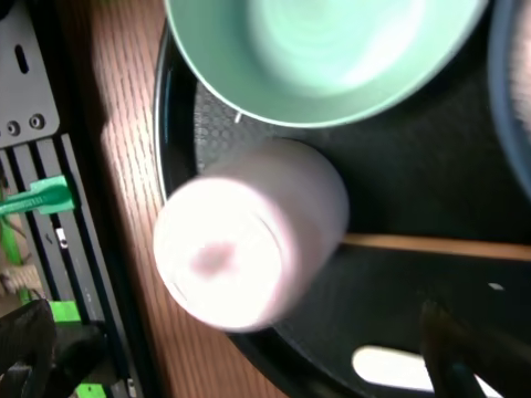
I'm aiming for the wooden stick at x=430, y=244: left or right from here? Right
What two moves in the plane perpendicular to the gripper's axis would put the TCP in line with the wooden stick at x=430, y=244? Right: 3.9 inches, down: 1.1 inches
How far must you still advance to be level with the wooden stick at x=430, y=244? 3.4 inches
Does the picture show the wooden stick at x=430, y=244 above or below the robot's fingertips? Above
